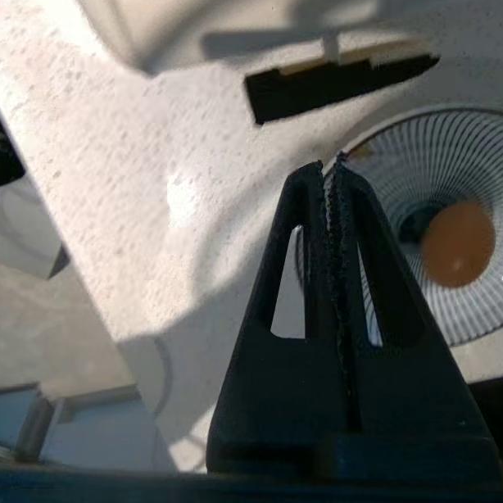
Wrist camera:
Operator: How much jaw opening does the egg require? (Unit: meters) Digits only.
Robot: 0.043
